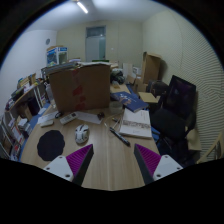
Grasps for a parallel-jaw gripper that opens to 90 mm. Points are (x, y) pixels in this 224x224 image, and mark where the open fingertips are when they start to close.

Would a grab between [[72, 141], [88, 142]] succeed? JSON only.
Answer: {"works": false, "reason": "off_balance"}

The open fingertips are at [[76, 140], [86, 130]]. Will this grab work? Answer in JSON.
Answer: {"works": false, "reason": "too_narrow"}

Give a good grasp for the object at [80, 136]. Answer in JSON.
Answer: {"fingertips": [[74, 134], [89, 134]]}

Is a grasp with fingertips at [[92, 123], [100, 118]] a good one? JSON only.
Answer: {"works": false, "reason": "finger_hits_object"}

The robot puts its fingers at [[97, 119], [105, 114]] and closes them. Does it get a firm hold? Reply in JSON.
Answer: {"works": true}

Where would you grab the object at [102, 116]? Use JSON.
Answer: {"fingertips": [[95, 116], [106, 115]]}

